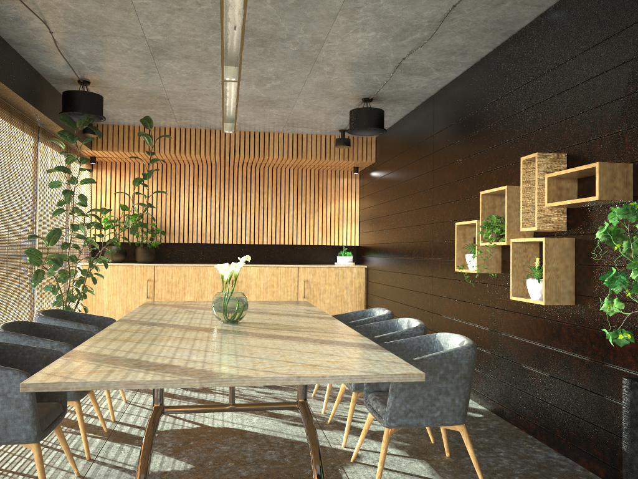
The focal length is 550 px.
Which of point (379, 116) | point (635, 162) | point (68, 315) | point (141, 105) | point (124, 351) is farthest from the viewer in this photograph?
point (141, 105)

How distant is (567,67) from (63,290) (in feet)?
23.8

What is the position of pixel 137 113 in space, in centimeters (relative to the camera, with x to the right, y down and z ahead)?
(-266, -184, 809)

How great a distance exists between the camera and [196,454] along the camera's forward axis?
13.4ft

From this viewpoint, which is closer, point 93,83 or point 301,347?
point 301,347

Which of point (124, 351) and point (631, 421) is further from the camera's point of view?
point (124, 351)

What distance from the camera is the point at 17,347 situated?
11.8ft

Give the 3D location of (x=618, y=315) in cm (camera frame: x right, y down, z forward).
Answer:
(195, 49, 360)

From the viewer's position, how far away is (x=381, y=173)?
9143 mm

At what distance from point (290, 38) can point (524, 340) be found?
3.44m

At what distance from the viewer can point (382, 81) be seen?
6.41 meters

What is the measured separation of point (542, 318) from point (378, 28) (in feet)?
9.35

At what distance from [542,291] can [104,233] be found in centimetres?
793

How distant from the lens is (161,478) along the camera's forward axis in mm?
3643

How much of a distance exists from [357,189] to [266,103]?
11.8 ft

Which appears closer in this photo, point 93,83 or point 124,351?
point 124,351

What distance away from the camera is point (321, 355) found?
10.1 feet

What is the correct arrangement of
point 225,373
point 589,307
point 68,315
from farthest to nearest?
1. point 68,315
2. point 589,307
3. point 225,373

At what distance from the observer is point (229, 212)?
1020cm

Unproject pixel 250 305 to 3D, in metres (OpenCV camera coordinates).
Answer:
(-0.73, 0.70, 5.91)

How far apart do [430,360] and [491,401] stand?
87.8 inches

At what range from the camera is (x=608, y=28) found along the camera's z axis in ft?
12.3

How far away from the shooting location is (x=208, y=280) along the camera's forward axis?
374 inches
